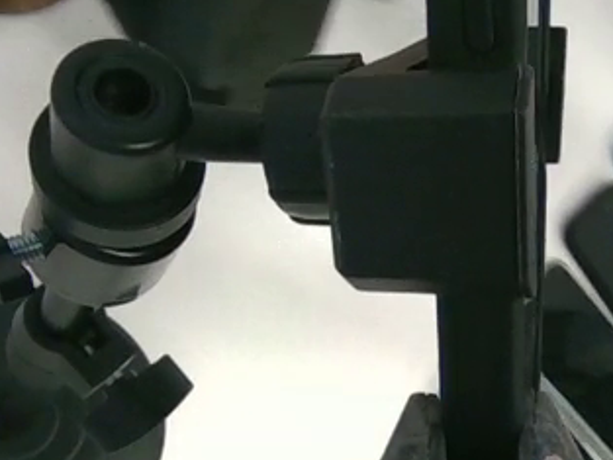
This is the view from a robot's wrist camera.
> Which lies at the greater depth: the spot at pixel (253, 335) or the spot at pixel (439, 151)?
the spot at pixel (253, 335)
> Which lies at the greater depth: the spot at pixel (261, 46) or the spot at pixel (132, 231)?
the spot at pixel (261, 46)
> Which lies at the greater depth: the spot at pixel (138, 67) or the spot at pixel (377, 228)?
the spot at pixel (138, 67)
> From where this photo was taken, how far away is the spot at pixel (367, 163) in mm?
110 millimetres
